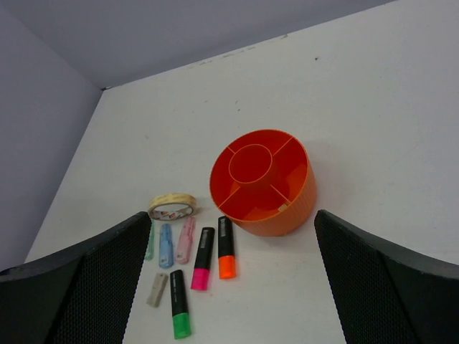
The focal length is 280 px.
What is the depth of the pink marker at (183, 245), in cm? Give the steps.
Actual span ~ 8.4 cm
Edges: (180, 263), (189, 217)
Span in the image = sqrt((189 - 180)**2 + (263 - 217)**2) = 47 px
Distance from the camera = focal length * actual span / span in the image = 280 * 8.4 / 47 = 50.0 cm
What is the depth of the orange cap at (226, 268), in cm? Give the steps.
Actual span ~ 3.4 cm
Edges: (226, 256), (227, 278)
Span in the image = sqrt((227 - 226)**2 + (278 - 256)**2) = 22 px
Distance from the camera = focal length * actual span / span in the image = 280 * 3.4 / 22 = 43.3 cm
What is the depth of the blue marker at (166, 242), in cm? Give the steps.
Actual span ~ 8.5 cm
Edges: (166, 223), (166, 268)
Span in the image = 268 - 223 = 45 px
Distance from the camera = focal length * actual span / span in the image = 280 * 8.5 / 45 = 52.9 cm
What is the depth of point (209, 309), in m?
0.44
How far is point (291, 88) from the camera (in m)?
0.57
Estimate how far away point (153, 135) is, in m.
0.72
